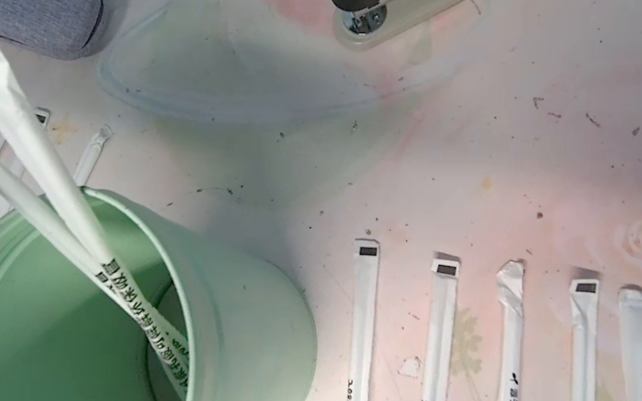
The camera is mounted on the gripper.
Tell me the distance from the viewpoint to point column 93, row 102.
I'd estimate 37.2cm.

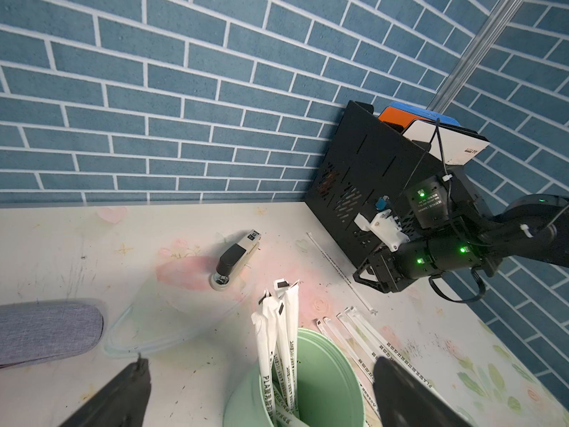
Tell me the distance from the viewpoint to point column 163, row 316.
I'd estimate 34.5cm.

